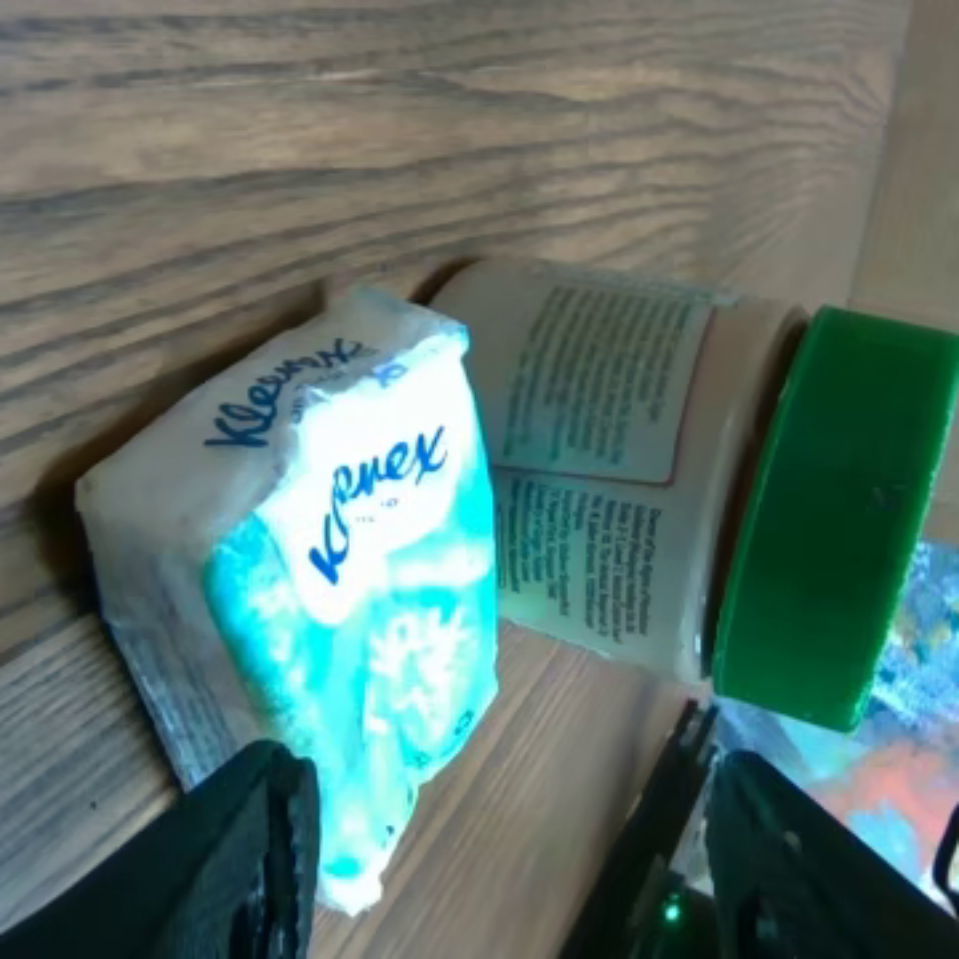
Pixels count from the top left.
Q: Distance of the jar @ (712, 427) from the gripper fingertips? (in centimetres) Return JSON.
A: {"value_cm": 5.7}
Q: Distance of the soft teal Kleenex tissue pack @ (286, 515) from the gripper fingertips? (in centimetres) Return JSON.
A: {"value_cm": 3.8}
